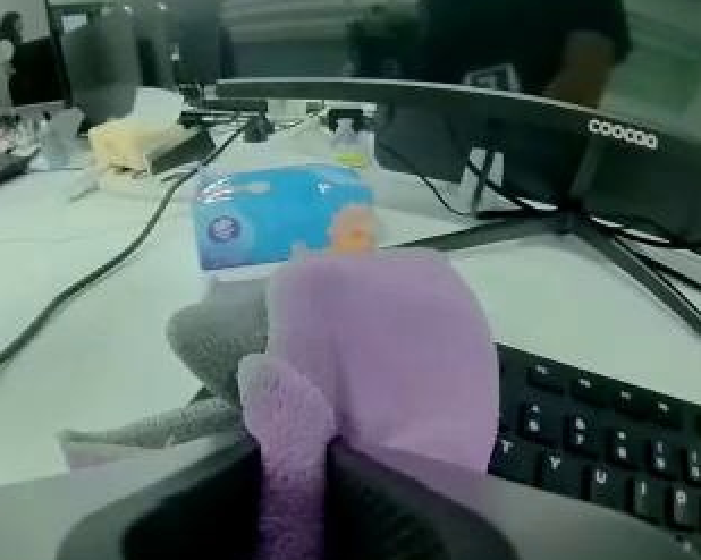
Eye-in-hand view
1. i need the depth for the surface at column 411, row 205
~34.2 cm.
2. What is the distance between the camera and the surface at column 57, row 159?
~47.9 cm.
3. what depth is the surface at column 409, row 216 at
~32.4 cm.
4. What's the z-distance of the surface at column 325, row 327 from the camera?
~11.1 cm.
